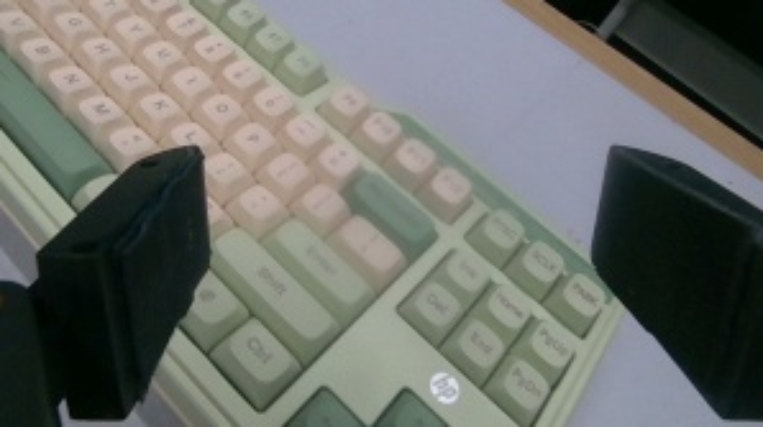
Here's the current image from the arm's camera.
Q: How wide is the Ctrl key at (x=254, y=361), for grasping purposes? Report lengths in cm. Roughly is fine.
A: 2 cm
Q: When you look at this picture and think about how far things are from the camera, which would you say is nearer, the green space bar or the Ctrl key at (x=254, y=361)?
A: the Ctrl key
